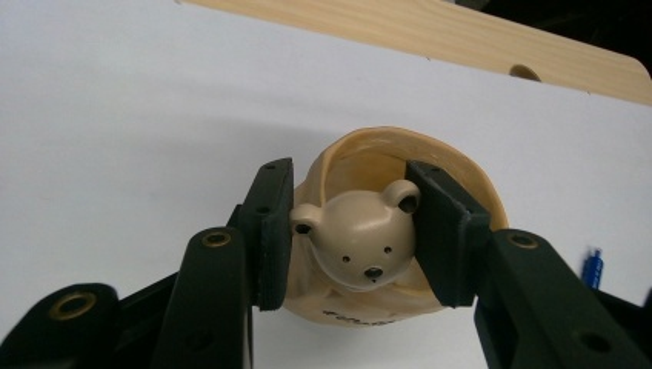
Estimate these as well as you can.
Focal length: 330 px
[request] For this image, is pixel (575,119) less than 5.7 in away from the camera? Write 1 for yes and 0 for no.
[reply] 0
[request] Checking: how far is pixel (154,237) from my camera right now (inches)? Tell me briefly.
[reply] The depth of pixel (154,237) is 6.9 in.
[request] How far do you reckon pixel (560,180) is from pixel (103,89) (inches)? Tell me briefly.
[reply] A string stretched from pixel (560,180) to pixel (103,89) would measure 14.1 in.
